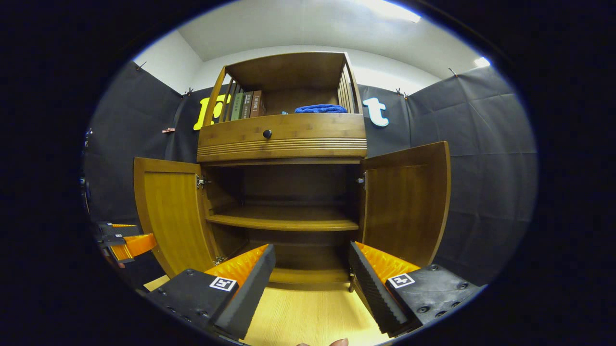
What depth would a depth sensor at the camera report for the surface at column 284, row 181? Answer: 323 mm
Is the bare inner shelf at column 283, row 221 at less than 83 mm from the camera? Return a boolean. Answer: false
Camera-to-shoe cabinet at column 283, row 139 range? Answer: 159 mm
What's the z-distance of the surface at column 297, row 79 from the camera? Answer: 261 mm
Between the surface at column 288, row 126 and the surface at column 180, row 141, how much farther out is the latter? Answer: 134 mm
